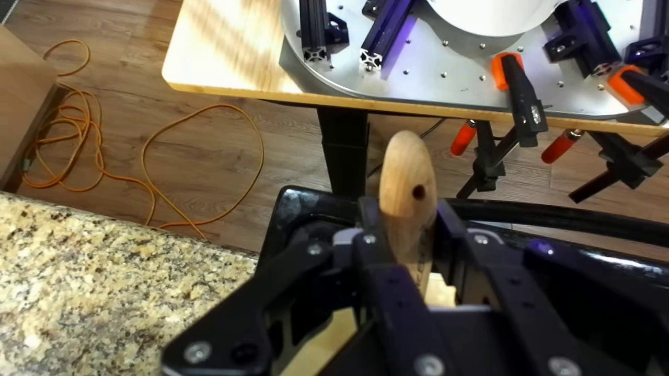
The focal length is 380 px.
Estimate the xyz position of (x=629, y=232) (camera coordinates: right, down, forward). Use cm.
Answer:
(30.8, 4.6, 40.4)

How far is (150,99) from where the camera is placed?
4.742ft

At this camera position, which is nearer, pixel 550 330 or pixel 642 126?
pixel 550 330

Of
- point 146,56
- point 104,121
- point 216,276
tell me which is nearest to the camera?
point 216,276

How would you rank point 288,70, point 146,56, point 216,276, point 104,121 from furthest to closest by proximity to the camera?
point 146,56 > point 104,121 > point 288,70 > point 216,276

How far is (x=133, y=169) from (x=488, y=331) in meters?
1.476

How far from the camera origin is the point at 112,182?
52.85 inches

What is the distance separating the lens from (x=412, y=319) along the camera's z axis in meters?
0.083

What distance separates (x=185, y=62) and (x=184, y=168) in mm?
987

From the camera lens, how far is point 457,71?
1.330 ft

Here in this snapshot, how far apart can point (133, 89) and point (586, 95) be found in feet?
4.963

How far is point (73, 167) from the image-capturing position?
136.6 cm

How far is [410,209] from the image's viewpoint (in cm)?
15.2

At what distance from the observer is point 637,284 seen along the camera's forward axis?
10.4 cm

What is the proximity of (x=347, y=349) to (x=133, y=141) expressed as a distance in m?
1.514

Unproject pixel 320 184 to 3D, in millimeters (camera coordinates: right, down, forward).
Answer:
(-57, -14, 1314)

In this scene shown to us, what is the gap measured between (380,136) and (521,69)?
3.273 feet

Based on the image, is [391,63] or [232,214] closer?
[391,63]

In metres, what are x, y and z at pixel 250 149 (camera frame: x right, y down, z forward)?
(-0.308, -0.141, 1.363)

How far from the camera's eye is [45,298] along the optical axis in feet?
1.274

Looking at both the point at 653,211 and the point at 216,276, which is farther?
the point at 653,211

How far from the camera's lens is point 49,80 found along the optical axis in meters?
1.382

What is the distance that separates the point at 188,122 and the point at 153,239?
1.101 metres
